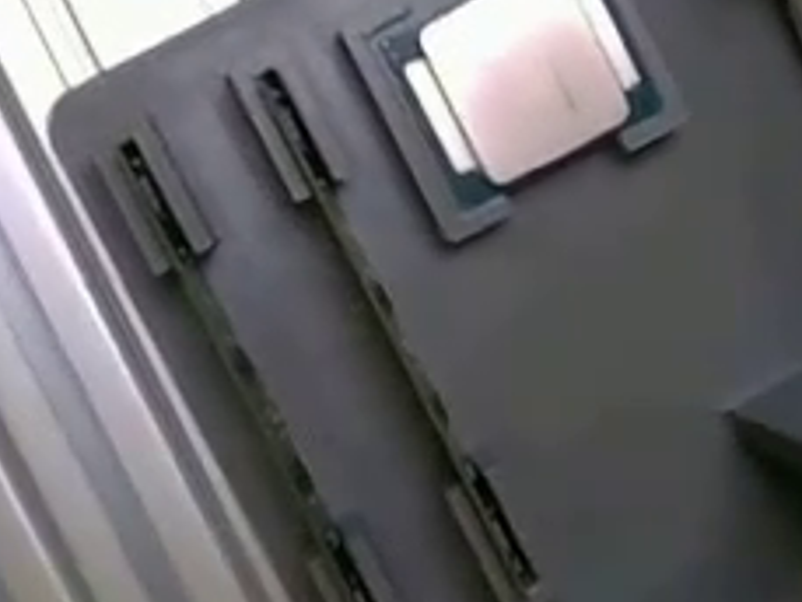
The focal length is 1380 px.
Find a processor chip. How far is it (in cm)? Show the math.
Location: (523, 75)
Opposite edges: (430, 121), (617, 28)
Apparent size = √((617 − 430)² + (121 − 28)²) = 209 px
Physical size ≈ 4.9 cm
Distance from the camera = focal length × physical size ÷ apparent size = 1380 × 4.9 ÷ 209 = 32.4 cm
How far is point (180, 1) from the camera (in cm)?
34.1
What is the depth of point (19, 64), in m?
0.342
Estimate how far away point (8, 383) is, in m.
0.347
